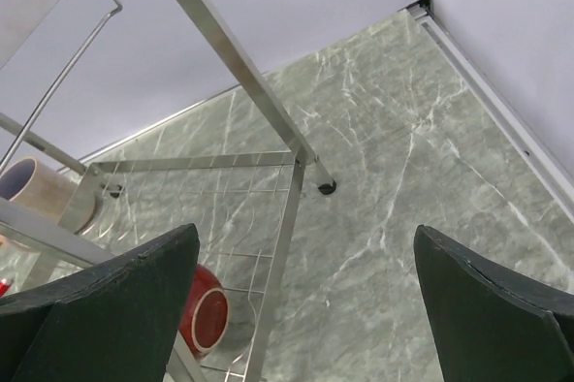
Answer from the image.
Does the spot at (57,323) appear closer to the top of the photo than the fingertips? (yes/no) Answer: no
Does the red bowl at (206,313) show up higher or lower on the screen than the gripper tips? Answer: lower
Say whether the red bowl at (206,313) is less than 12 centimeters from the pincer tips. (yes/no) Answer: no
